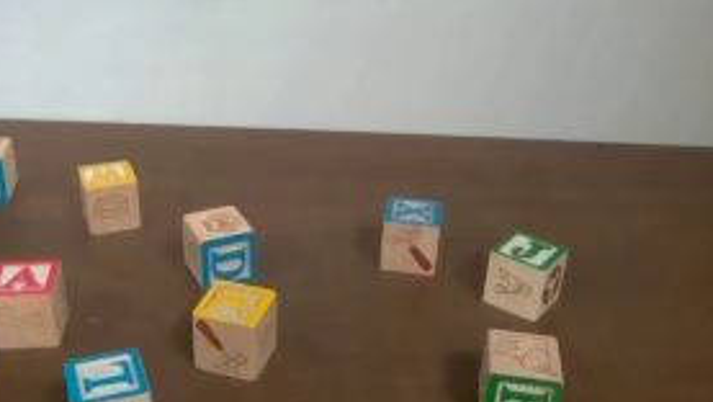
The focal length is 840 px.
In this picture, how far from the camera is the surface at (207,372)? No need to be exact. Around 38 cm.
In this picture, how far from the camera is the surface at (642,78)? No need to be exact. Around 61 cm.
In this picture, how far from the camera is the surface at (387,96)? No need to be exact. Around 62 cm.
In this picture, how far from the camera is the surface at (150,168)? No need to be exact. Around 56 cm.
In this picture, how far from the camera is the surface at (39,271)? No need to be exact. Around 38 cm.
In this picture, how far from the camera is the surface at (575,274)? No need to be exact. Around 47 cm.
